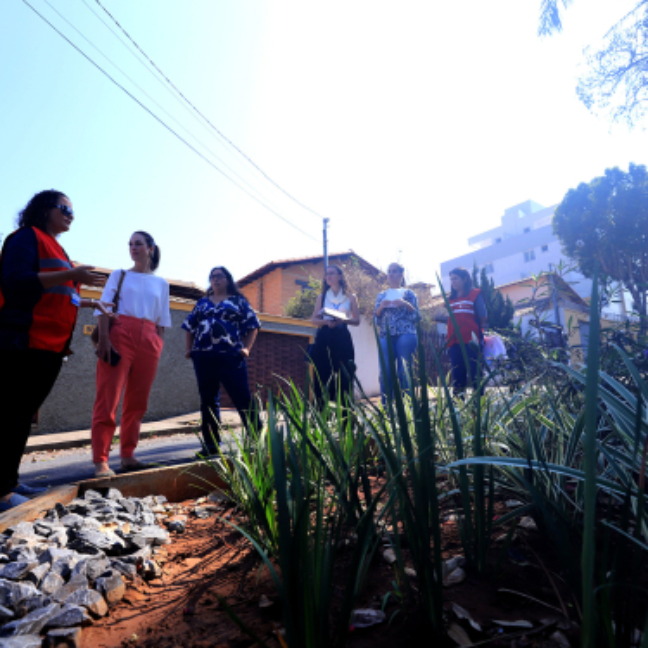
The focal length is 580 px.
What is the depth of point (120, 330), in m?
3.76
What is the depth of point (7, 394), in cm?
289.2
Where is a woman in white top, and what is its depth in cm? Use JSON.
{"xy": [128, 353], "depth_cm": 377.0}
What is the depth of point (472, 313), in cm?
539.1
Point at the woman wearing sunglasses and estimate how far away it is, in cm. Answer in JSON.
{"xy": [26, 339], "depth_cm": 290.9}
